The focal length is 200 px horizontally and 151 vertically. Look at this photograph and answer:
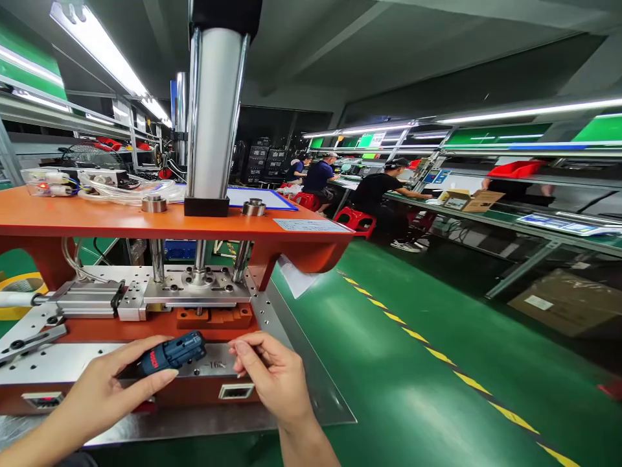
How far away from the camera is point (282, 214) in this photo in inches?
10.86

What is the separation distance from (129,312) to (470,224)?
13.773 ft

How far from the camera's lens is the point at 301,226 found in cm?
23.7

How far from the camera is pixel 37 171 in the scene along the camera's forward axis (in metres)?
0.13

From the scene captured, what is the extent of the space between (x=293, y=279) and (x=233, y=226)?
158 millimetres

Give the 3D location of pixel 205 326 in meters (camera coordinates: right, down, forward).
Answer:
(-0.150, 0.195, 0.291)

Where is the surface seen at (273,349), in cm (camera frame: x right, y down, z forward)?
(-4.2, 18.5, 25.9)

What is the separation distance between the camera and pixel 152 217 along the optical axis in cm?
18.9

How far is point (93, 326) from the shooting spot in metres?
0.21

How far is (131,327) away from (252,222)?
0.971ft

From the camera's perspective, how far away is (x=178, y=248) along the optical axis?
132.2 centimetres

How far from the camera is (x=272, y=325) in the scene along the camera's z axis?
37.4 centimetres

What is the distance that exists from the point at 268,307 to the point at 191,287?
194mm

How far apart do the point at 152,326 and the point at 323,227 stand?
328 mm

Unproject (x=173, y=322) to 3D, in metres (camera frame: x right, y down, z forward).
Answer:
(-0.208, 0.201, 0.287)

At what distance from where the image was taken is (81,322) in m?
0.21

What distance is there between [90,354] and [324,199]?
3.53 metres

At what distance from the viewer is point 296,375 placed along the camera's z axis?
25.5cm
